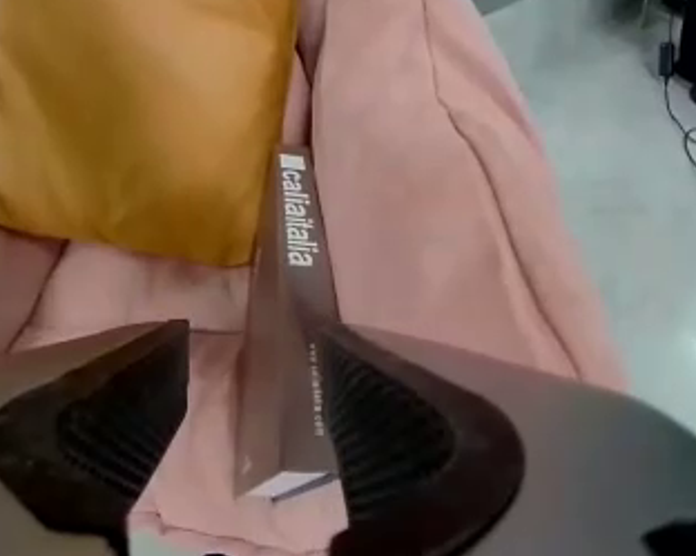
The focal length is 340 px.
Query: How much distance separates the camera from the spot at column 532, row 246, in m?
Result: Estimated at 0.126 m.
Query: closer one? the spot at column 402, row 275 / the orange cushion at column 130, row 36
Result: I'd say the spot at column 402, row 275.
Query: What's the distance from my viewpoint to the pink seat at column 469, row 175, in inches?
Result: It's about 5.5 in away.
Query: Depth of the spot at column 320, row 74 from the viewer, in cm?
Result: That's 24.5 cm.
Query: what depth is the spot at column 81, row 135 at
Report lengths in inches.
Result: The camera is 8.7 in from the spot at column 81, row 135.
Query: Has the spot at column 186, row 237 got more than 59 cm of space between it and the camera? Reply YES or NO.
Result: NO.
